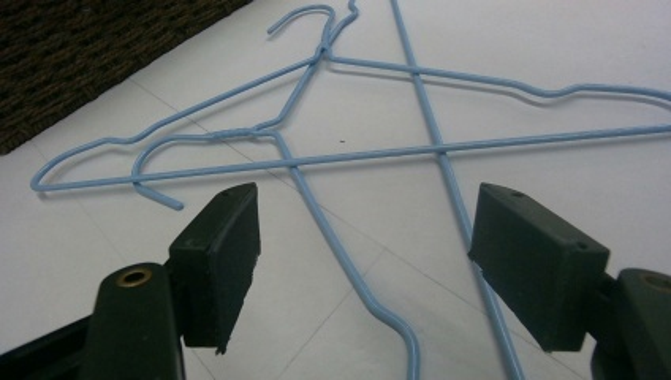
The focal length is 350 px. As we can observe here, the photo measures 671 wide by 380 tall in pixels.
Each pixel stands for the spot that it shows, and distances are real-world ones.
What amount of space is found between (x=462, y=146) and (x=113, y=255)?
208 mm

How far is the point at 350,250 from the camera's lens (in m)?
0.17

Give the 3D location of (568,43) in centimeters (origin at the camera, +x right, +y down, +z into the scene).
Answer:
(16.1, -10.0, 23.4)

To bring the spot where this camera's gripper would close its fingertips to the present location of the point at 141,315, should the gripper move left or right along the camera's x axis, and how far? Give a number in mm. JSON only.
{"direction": "left", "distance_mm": 41}

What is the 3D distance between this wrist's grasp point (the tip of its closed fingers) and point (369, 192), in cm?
7.8

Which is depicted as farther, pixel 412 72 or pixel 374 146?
pixel 412 72

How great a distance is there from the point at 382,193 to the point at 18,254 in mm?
222

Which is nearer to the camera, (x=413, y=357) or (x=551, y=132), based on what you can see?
(x=413, y=357)

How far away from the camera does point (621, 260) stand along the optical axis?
0.14 m

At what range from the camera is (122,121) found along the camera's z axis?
271mm

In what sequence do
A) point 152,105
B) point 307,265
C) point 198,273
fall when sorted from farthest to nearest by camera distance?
point 152,105, point 307,265, point 198,273

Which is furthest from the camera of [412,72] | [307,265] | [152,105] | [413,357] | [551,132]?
[152,105]

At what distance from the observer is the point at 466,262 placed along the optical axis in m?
0.16

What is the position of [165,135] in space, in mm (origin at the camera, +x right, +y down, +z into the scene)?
(-125, -40, 252)

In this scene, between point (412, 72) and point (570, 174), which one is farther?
point (412, 72)

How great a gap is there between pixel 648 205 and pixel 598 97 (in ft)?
0.25

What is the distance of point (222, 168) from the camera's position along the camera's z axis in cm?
21.7

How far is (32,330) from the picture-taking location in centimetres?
17.5

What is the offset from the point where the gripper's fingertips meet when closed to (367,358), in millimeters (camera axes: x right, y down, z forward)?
(5, 63, 28)

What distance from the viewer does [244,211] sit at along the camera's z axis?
0.09 metres

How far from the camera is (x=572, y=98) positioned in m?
0.20

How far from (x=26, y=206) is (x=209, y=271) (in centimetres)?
24.6

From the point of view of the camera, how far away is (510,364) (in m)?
0.13

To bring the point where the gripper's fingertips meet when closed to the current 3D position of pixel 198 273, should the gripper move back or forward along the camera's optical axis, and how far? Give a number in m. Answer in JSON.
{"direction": "back", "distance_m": 0.044}

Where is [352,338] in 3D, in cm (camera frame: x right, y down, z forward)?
(0.7, 6.3, 14.6)

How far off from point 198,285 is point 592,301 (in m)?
0.08

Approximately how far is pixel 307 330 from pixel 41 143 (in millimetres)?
270
